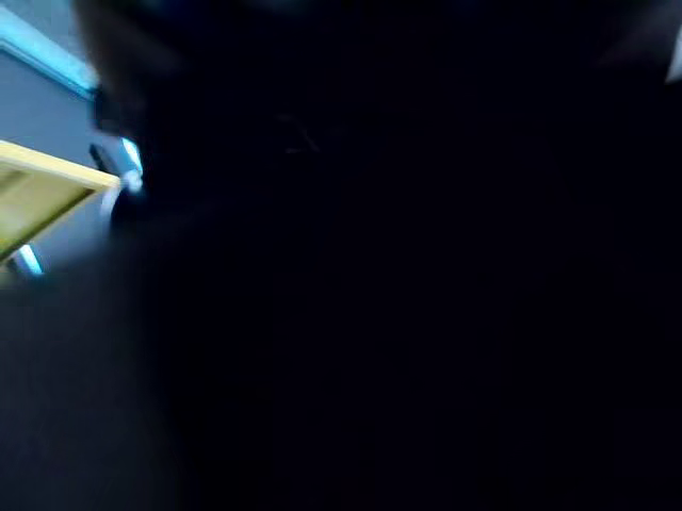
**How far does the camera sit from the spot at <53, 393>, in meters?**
about 0.03 meters

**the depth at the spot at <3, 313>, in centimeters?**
about 4 centimeters

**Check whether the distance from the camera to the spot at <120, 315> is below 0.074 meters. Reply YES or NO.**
YES

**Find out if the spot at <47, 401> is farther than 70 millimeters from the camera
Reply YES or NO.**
NO

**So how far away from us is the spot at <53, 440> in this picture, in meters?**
about 0.04 meters

